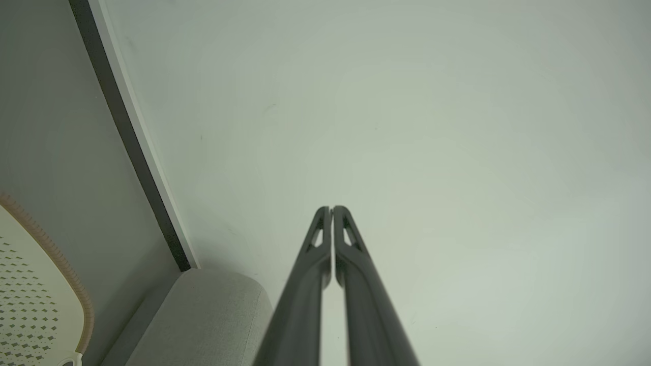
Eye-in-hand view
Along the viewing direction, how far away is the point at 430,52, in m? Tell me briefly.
Close to 0.457 m.
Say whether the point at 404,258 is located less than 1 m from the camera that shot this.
Yes.
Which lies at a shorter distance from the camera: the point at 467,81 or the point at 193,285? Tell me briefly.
The point at 467,81.
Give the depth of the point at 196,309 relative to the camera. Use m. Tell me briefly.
It's about 0.544 m away.
